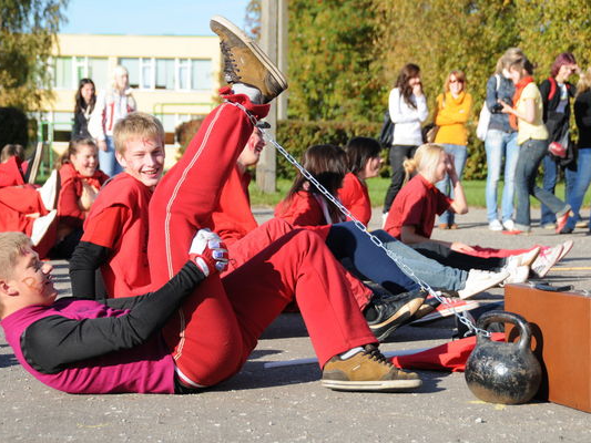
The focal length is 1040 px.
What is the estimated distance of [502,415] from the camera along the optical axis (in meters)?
4.11

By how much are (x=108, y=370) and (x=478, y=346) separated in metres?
1.56

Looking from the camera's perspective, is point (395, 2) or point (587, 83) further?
point (395, 2)

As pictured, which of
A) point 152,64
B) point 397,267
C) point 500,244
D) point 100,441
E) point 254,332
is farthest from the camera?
point 152,64

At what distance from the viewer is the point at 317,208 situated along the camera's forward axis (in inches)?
283

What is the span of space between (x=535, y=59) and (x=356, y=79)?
65.7ft

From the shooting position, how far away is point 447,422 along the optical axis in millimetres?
4036

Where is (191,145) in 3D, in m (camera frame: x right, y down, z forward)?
(-0.43, -0.32, 4.30)

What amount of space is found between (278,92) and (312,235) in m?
0.64

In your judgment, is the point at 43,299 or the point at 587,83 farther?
the point at 587,83

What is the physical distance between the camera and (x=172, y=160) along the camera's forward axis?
60229 millimetres

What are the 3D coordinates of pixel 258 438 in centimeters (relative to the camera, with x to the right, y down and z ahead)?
(-14, 80, 383)

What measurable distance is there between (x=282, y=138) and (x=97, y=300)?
2323 centimetres

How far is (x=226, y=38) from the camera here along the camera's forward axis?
4521mm

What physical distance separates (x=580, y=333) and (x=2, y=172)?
7.20 metres

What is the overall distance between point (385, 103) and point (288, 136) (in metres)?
17.9

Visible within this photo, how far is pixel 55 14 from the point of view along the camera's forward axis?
33724 mm

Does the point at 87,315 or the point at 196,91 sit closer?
the point at 87,315

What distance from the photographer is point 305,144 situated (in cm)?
2888

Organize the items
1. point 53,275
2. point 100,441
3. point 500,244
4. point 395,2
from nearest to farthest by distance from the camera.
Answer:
point 100,441 → point 53,275 → point 500,244 → point 395,2

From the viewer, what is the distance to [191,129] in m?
35.2

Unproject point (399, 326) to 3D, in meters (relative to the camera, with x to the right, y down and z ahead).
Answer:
(0.56, 0.57, 5.63)

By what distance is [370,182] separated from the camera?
2769 cm
